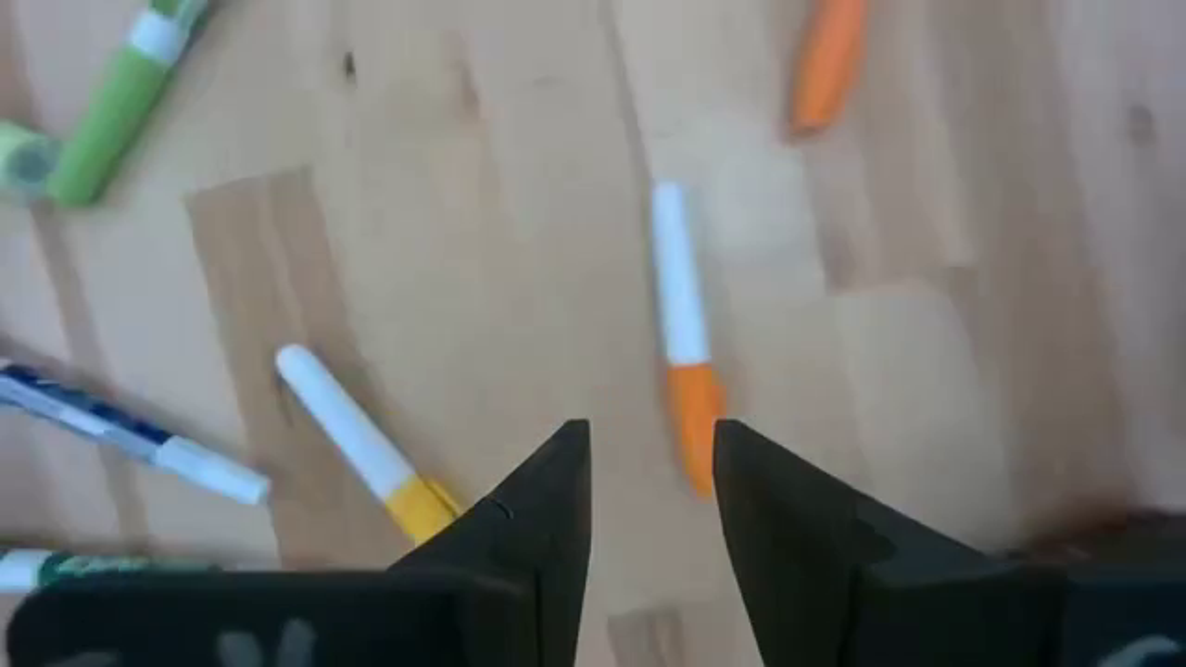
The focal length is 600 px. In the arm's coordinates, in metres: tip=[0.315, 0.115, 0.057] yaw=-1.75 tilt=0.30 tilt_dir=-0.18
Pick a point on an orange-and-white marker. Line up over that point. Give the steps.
Orange-and-white marker: pixel (697, 397)
Spot straight below the gripper: (631, 386)
Error right in the picture ≈ 0.018 m
Error up in the picture ≈ -0.002 m
Picture right, in the arm's axes = (cos(yaw), sin(yaw)) = (cos(-1.75), sin(-1.75)) = (-0.178, -0.984)
Picture up, in the arm's axes = (-sin(yaw), cos(yaw)) = (0.984, -0.178)
Move = error right × picture right + error up × picture up = 0.018 × (-0.178, -0.984) + (-0.002) × (0.984, -0.178) = (-0.005, -0.017) m
New position = tip + move = (0.315, 0.115) + (-0.005, -0.017) = (0.310, 0.098) m
Length of the move = √((-0.005)² + (-0.017)²) = 0.018 m
Lined up before moving (within 0.02 m)? 0.018 < 0.02, so yes
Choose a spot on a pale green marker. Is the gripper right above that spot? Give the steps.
Pale green marker: pixel (125, 99)
Spot straight below the gripper: (631, 386)
Error right in the picture ≈ -0.140 m
Error up in the picture ≈ 0.079 m
Picture right, in the arm's axes = (cos(yaw), sin(yaw)) = (cos(-1.75), sin(-1.75)) = (-0.178, -0.984)
Picture up, in the arm's axes = (-sin(yaw), cos(yaw)) = (0.984, -0.178)
Move = error right × picture right + error up × picture up = -0.140 × (-0.178, -0.984) + 0.079 × (0.984, -0.178) = (0.103, 0.124) m
New position = tip + move = (0.315, 0.115) + (0.103, 0.124) = (0.418, 0.239) m
Length of the move = √(0.103² + 0.124²) = 0.161 m
Lined up (within 0.02 m)? 0.161 ≥ 0.02, so no
